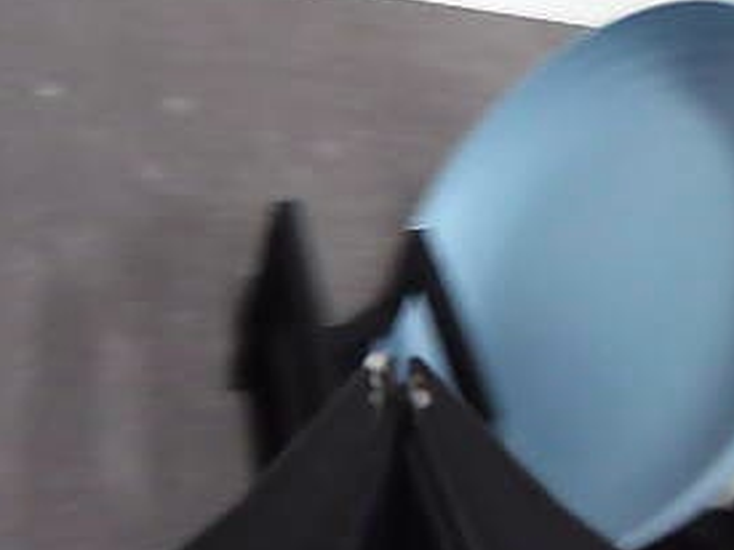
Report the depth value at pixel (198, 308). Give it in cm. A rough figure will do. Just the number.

50

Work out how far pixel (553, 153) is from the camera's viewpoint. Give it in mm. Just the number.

467

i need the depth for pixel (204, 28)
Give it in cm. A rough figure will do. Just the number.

71

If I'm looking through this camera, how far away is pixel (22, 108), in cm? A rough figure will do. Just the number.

58

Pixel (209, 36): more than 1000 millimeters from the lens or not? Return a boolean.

False

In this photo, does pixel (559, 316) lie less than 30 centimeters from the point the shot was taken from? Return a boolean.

False

